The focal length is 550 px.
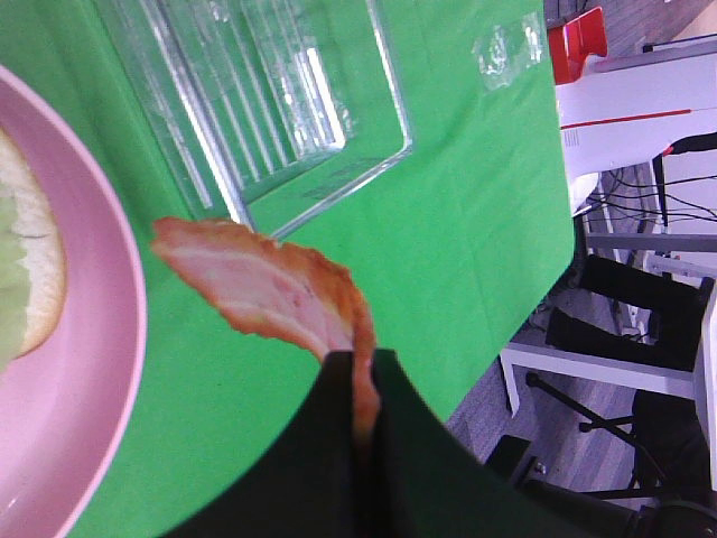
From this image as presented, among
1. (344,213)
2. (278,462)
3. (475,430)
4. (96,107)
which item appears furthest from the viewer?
(475,430)

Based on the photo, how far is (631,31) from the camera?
9.456ft

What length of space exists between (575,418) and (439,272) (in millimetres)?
2340

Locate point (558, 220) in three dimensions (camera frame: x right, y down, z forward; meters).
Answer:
(0.221, -0.026, 0.606)

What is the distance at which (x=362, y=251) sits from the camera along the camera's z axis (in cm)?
36.2

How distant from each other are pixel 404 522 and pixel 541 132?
55.6 centimetres

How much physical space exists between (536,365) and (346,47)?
1.661m

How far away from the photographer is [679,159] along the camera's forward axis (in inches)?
103.37

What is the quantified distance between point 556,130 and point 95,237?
1.669 feet

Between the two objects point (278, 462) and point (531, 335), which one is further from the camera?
point (531, 335)

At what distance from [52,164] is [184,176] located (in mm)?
69

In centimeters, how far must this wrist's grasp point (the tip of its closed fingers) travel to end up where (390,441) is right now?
3.9

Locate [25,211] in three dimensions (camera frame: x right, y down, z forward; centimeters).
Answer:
(-11.3, -1.1, 19.0)

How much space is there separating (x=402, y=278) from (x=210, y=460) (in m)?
0.179

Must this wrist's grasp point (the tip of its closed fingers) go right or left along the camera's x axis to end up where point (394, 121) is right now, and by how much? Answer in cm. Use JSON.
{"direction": "right", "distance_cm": 2.3}

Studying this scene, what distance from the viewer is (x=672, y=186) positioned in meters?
2.678

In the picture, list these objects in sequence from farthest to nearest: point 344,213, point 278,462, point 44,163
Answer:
point 344,213 → point 44,163 → point 278,462

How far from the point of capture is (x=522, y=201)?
21.20 inches

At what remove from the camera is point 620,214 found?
8.280 feet

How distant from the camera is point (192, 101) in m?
0.221

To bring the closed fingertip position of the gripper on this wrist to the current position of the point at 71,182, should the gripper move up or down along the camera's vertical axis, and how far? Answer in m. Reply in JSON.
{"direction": "up", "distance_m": 0.054}

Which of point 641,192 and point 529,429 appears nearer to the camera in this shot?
point 529,429

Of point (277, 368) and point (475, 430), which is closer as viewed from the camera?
point (277, 368)

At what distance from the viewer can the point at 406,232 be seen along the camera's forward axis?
15.67 inches

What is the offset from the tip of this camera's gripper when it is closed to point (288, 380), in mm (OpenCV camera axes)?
(-38, 46, 194)

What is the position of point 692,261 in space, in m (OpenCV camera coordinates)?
(1.368, 0.071, 2.270)

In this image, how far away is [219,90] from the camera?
279 mm
